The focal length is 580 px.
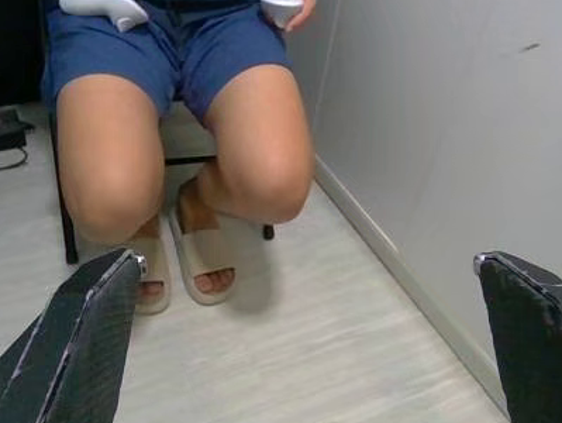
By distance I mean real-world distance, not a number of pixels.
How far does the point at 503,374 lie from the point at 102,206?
674mm

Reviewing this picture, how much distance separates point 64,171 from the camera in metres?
0.753

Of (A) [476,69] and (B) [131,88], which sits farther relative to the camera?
(A) [476,69]

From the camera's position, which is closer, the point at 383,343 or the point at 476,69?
the point at 476,69

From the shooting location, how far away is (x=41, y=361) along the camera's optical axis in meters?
0.076

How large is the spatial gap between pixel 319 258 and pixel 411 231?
216 mm

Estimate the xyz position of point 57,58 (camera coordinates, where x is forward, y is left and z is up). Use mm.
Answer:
(820, 326, 222)

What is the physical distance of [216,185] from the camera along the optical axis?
896 mm

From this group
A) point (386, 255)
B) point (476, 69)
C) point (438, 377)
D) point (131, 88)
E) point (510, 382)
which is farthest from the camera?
point (386, 255)

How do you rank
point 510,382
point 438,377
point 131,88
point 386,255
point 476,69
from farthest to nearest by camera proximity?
point 386,255
point 438,377
point 476,69
point 131,88
point 510,382

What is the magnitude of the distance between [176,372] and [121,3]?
60.7cm

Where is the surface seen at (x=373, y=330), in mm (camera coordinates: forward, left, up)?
(1113, -179, -230)

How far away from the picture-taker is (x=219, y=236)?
1138 mm

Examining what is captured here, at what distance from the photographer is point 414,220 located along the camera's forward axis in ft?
3.623

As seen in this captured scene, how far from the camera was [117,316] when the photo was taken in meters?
0.097

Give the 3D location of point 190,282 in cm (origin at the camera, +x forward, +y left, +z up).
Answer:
(110.5, 17.4, -13.7)

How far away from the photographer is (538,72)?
2.645ft

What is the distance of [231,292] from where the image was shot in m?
1.117

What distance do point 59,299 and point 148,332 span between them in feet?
3.272

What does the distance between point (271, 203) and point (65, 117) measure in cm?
30.4

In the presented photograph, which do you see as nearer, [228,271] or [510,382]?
[510,382]

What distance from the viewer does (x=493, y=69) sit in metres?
0.872

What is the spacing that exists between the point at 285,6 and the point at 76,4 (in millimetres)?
309
